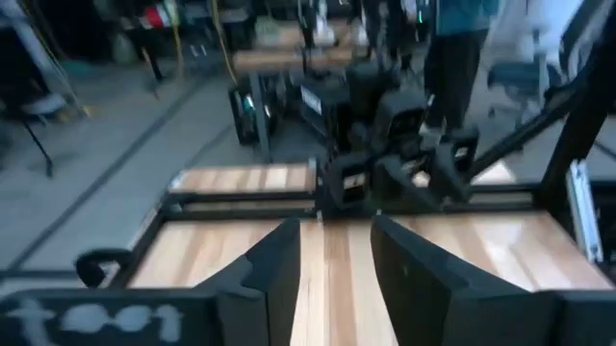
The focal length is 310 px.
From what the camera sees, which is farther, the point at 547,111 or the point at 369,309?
the point at 547,111

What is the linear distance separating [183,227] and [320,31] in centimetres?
156.2

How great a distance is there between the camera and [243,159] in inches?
101.55

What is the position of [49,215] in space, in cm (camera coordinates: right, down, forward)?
(-181.0, 27.2, 213.7)

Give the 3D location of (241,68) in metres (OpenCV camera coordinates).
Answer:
(-0.378, -0.590, 1.695)

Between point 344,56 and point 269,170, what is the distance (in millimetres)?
1097

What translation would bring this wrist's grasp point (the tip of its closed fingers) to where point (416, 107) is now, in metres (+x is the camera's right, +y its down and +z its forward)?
(0.111, -0.099, 0.247)

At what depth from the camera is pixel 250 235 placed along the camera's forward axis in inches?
22.64

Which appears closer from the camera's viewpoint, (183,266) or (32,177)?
(183,266)

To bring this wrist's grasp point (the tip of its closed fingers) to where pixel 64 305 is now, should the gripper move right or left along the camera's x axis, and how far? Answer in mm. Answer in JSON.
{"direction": "left", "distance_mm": 38}

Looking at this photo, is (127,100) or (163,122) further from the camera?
(127,100)

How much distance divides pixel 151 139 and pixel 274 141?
4.372 feet

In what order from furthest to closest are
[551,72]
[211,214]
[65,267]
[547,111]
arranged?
1. [551,72]
2. [65,267]
3. [211,214]
4. [547,111]

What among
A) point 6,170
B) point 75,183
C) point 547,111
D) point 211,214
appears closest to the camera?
point 547,111

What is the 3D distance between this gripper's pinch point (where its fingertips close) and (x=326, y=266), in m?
0.414

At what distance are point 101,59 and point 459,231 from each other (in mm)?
5719

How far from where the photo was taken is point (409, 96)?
36.9 cm

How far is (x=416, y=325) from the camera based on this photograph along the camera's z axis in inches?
2.82

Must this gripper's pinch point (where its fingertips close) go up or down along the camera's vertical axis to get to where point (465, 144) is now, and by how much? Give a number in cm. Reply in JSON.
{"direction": "up", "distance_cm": 5.8}

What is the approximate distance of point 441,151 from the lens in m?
0.370

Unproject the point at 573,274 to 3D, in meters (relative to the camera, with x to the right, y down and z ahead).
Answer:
(0.391, 0.146, 0.458)

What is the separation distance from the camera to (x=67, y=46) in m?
4.571

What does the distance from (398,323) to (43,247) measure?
247.1 centimetres

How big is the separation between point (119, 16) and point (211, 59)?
4.480ft

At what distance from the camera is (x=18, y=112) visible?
3261 millimetres

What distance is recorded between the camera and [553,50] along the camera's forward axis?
7.458 feet

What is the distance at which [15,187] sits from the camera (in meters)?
2.465
